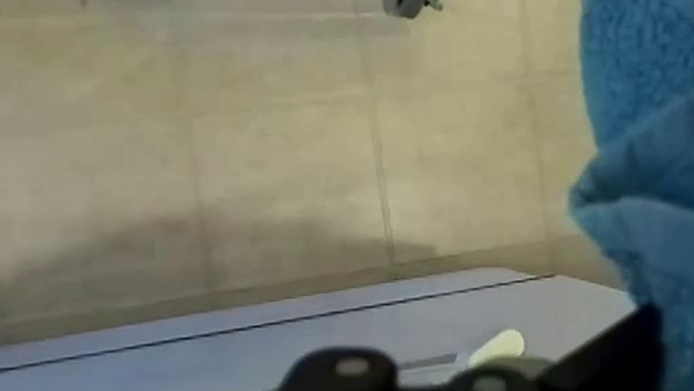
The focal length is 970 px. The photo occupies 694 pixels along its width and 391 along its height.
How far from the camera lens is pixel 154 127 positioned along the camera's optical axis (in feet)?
4.09

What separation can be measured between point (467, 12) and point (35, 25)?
0.53 m

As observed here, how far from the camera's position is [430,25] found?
130.2 centimetres

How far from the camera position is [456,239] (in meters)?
1.31

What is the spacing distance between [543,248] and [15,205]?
0.67 meters

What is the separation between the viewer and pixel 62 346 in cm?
106.7

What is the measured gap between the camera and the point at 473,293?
1042 mm

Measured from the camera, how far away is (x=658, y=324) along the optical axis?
137 mm

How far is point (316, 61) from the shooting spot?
1278mm

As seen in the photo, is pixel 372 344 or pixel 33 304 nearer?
pixel 372 344

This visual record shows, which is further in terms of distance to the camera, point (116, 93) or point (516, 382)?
point (116, 93)

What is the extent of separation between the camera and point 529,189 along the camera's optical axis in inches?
52.28

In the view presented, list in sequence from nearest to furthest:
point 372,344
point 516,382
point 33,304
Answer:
point 516,382 < point 372,344 < point 33,304

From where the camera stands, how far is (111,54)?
1.24 meters

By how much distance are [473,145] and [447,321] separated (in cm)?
44.8

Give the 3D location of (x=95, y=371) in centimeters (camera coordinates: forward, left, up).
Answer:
(89.9, 21.4, -15.5)

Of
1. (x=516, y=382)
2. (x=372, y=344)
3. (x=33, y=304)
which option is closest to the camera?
(x=516, y=382)

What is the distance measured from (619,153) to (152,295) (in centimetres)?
114.2

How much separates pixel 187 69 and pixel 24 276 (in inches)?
12.22

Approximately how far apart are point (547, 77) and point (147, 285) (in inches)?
23.35

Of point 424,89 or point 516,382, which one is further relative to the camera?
point 424,89

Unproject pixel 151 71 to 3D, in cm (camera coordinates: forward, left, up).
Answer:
(124.5, 23.1, 15.0)

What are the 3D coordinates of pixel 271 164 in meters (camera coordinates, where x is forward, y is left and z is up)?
(1.270, 0.091, 0.039)
